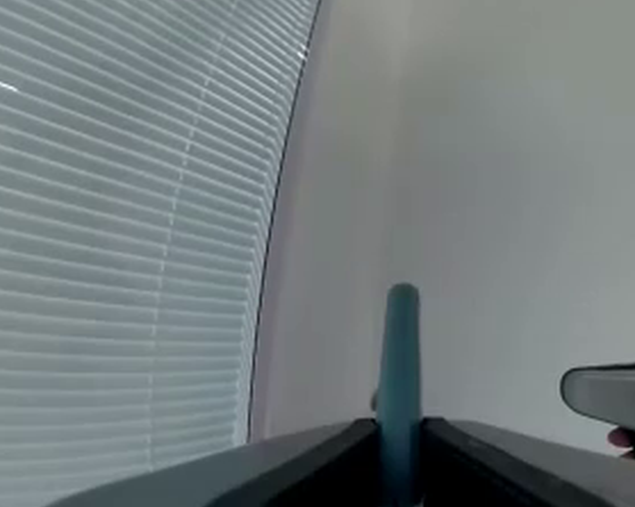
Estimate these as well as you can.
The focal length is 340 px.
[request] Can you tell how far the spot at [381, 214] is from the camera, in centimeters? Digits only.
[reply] 76.3
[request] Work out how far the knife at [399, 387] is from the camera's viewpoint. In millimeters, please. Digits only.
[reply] 111
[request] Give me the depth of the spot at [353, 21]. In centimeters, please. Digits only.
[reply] 70.4
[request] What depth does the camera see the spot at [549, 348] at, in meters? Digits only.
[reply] 0.481
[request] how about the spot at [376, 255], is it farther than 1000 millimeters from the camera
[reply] nope
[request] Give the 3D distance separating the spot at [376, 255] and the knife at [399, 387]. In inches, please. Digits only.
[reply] 25.5
